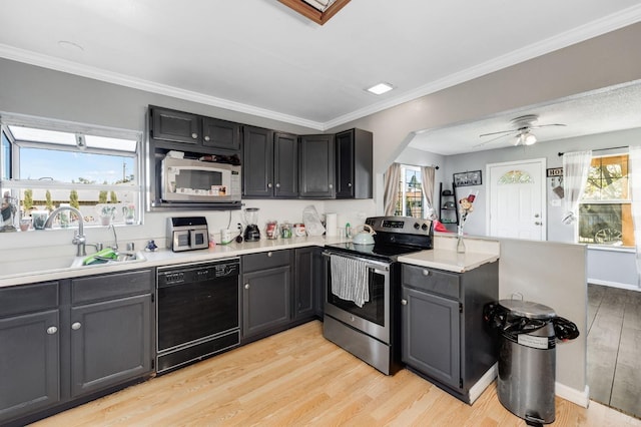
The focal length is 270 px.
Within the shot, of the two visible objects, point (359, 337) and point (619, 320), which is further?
point (619, 320)

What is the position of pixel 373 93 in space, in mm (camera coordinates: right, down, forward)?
(551, -1255, 2814)

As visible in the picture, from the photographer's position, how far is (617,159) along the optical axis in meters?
4.42

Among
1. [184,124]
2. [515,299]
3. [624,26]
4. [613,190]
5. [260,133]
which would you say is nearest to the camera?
[624,26]

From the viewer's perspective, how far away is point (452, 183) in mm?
6277

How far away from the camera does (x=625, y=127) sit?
418cm

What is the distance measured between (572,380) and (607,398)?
26cm

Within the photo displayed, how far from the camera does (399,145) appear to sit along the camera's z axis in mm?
2936

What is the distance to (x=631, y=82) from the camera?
161 cm

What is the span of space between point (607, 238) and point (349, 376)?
5.28 m

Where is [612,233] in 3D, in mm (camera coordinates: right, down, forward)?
(4895, 327, 4500)

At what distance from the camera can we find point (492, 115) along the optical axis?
222 centimetres

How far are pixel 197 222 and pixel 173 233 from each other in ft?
0.85

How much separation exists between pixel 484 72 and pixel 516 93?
0.33 metres

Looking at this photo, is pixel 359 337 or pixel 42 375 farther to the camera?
pixel 359 337

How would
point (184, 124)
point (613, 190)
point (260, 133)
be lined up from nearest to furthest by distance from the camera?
1. point (184, 124)
2. point (260, 133)
3. point (613, 190)

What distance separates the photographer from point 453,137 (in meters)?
4.75

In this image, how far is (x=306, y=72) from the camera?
2.38 meters

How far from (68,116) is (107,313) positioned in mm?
1657

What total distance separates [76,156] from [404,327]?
320cm

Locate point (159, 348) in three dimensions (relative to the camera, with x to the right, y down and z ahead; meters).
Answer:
(-1.26, 1.05, 2.10)

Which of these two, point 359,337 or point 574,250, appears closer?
point 574,250

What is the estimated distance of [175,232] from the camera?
2.47 m
